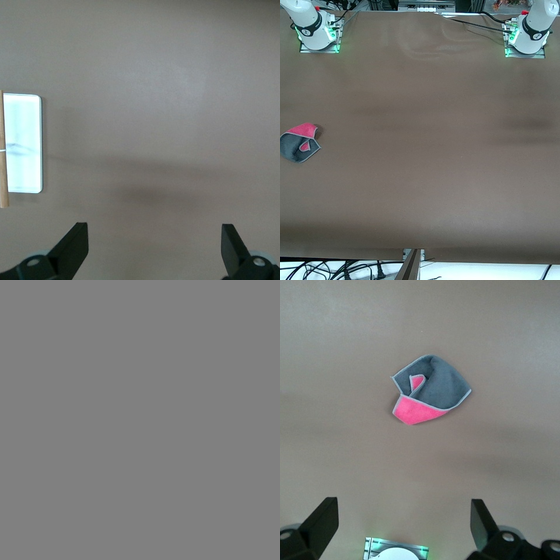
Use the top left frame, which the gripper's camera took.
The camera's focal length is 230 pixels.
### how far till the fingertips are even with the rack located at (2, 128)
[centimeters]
28.1

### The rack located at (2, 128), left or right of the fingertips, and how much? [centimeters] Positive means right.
-32.0

